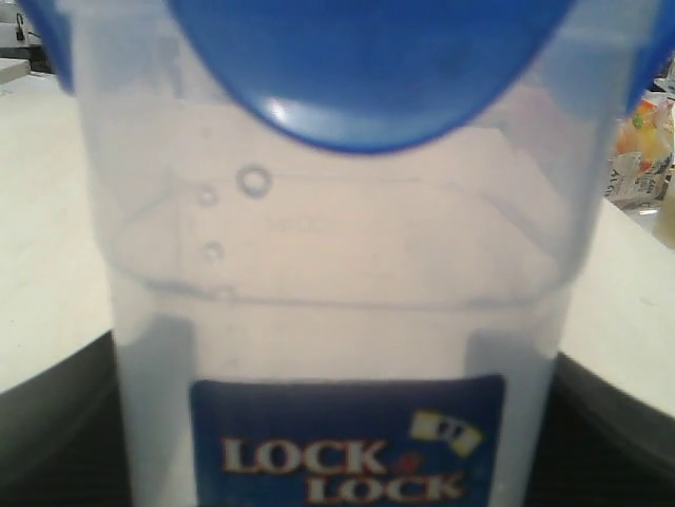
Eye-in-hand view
**Question:** Which object, point <641, 337> or point <617, 262>, has more distance to the camera?
**Answer:** point <617, 262>

**Question:** How far is point <25, 346> from where the picture was taken?
**Answer:** around 22.7 cm

**Question:** What's the distance to point <95, 307> from the camera position?
**Answer:** around 25.5 cm

**Question:** Range to point <32, 317>?
**Answer:** around 24.5 cm

**Question:** What is the depth value of point <630, 236>?
**Answer:** around 41.0 cm

**Question:** From point <32, 317>, how far is point <95, 307>?
**Answer:** around 2.7 cm

**Question:** For this image, is point <672, 297> less than 10 cm away from the camera?
**Answer:** no

**Question:** Estimate how far point <617, 262> lies from point <25, 346> in the physical scene.
**Answer:** around 36.0 cm

